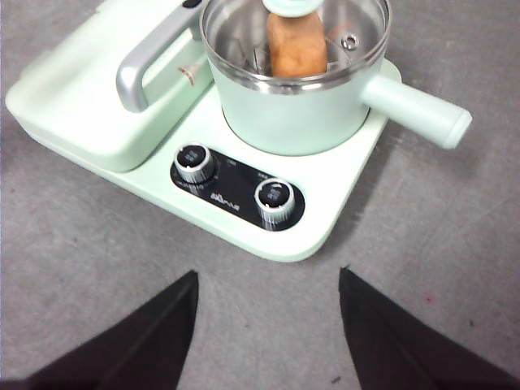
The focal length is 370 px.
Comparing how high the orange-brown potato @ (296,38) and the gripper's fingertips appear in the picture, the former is higher.
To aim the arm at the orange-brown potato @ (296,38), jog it 2.5 centimetres right and 8.2 centimetres up.
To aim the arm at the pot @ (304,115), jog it 3.0 centimetres right and 2.4 centimetres up.
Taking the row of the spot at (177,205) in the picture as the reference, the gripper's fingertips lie below it.
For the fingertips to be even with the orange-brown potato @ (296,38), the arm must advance 22.5 centimetres.
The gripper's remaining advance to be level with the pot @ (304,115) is 19.6 centimetres.
